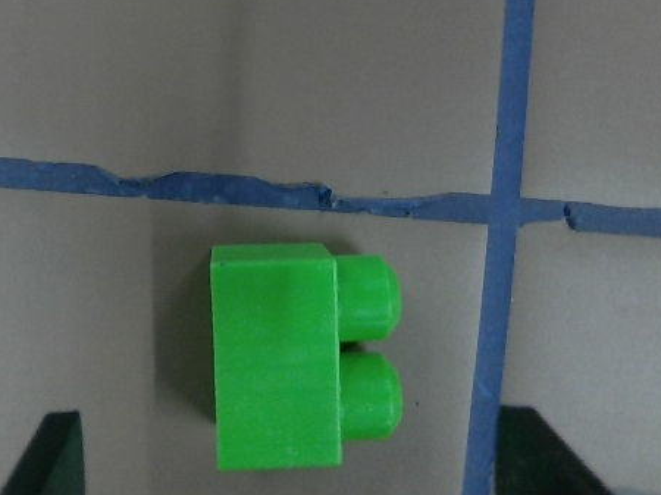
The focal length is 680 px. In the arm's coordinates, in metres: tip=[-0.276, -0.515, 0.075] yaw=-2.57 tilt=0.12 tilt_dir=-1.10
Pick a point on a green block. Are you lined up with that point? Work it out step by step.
Green block: pixel (291, 373)
Going straight down, the gripper lands at: (274, 375)
Gap right in the picture ≈ 0.005 m
Gap up in the picture ≈ 0.000 m
Picture right, in the arm's axes = (cos(yaw), sin(yaw)) = (cos(-2.57), sin(-2.57)) = (-0.841, -0.541)
Picture up, in the arm's axes = (-sin(yaw), cos(yaw)) = (0.541, -0.841)
Move = gap right × picture right + gap up × picture up = 0.005 × (-0.841, -0.541) + 0.000 × (0.541, -0.841) = (-0.004, -0.003) m
Goal = tip + move = (-0.276, -0.515) + (-0.004, -0.003) = (-0.280, -0.518) m
Length of the move = √((-0.004)² + (-0.003)²) = 0.005 m
Lined up (within 0.02 m)? 0.005 < 0.02, so yes
